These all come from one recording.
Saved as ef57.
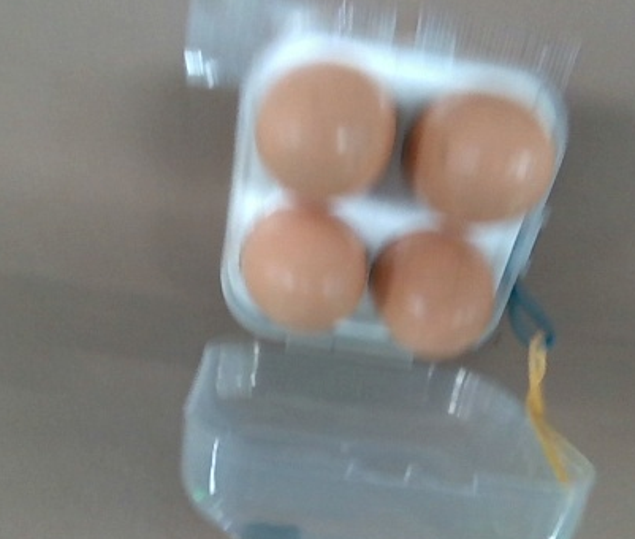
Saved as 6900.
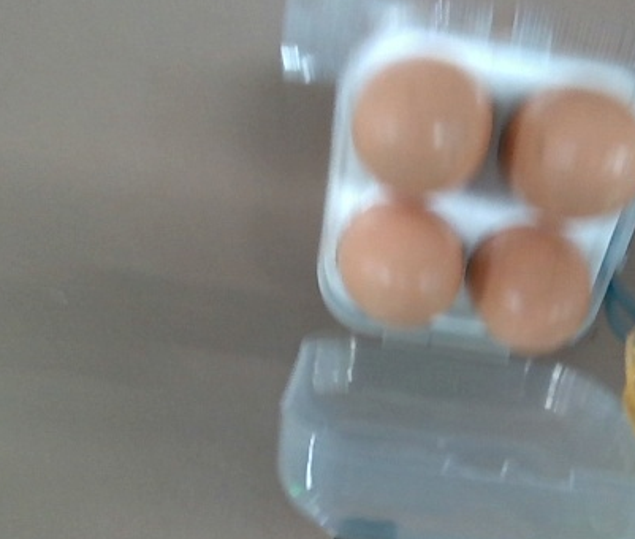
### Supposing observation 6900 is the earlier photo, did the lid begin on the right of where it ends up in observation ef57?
yes

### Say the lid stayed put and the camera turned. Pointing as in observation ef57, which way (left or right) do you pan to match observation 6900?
left

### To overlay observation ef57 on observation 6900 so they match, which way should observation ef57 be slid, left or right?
right

